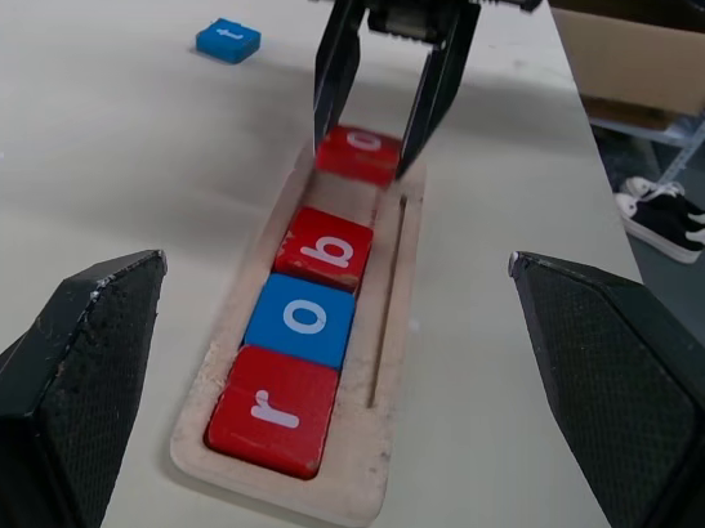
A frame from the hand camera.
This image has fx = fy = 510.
| the blue tile @ (x=302, y=320) aperture needed (meters) | 0.031 |
